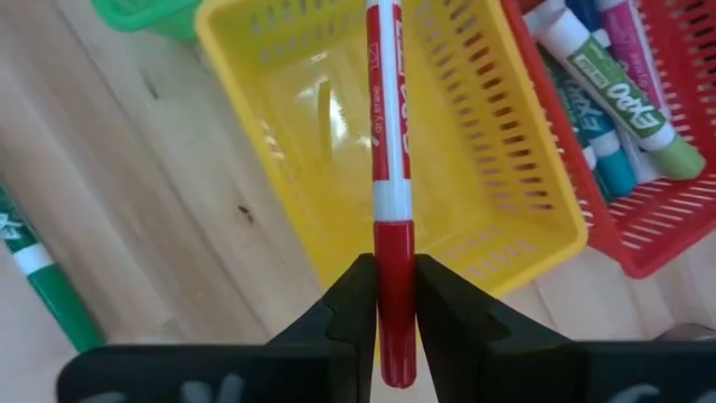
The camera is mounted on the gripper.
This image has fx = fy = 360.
> Does the green marker at (43,273) fall inside the left half of the frame?
Yes.
> For the red marker at (392,197) and the green marker at (43,273) to be equally far from the camera by moving only the green marker at (43,273), should the green marker at (43,273) go toward the camera or away from the camera?
Toward the camera.
> Would the camera flash's light be weaker by the time it reached the red marker at (392,197) than at the green marker at (43,273)?
No.
> If this shot were printed on clear film and looked at from the back, would the green marker at (43,273) appear on the left or right of the red marker at (392,197)?
Right.
